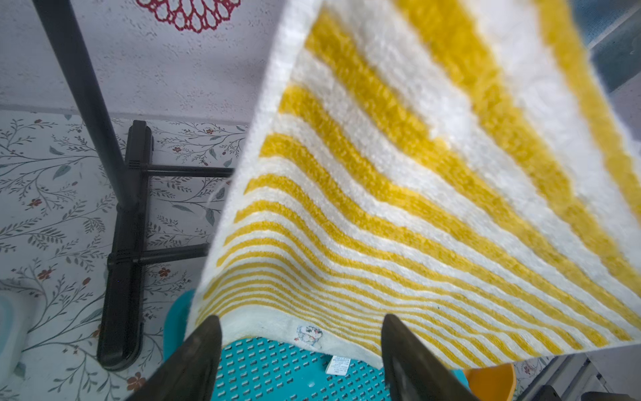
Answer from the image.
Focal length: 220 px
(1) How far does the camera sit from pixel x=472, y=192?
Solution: 8.4 centimetres.
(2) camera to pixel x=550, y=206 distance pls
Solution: 8.2 centimetres.
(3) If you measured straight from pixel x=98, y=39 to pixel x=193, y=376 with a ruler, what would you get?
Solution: 58.4 centimetres.
